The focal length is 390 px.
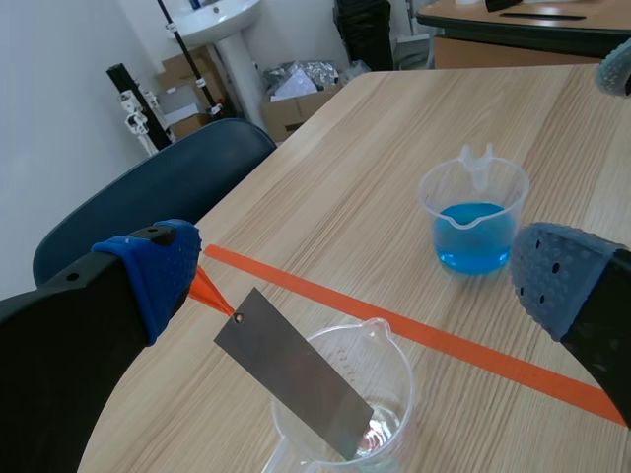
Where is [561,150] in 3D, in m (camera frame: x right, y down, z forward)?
(0.300, -0.115, 0.475)

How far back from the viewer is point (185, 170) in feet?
2.138

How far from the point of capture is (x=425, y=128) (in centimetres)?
60.4

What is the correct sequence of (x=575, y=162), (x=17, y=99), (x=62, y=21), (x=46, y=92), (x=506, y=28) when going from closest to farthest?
(x=575, y=162) < (x=506, y=28) < (x=17, y=99) < (x=46, y=92) < (x=62, y=21)

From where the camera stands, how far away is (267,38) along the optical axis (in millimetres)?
2358

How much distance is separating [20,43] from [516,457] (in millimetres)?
1728

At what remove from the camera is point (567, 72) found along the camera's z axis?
1.968ft

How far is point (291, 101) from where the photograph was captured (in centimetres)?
218.0

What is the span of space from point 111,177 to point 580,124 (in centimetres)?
157.6

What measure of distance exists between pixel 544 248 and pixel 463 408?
24.8 cm

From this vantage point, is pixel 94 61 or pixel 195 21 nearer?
pixel 94 61

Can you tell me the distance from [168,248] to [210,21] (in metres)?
2.363

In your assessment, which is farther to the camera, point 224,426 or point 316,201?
point 316,201

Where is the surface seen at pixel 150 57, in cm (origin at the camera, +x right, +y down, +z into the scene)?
(-98.3, -108.6, 224.1)

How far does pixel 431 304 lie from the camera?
1.220ft

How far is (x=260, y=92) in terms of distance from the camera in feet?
7.722

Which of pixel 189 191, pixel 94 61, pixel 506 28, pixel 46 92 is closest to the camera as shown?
pixel 189 191

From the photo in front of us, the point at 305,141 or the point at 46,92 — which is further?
the point at 46,92

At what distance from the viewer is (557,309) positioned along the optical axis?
0.089 meters

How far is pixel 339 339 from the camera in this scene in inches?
11.03

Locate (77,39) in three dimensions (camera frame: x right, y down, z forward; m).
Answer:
(-1.001, -0.845, 1.589)

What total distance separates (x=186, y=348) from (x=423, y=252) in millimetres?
279

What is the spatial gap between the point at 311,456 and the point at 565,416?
18.2cm
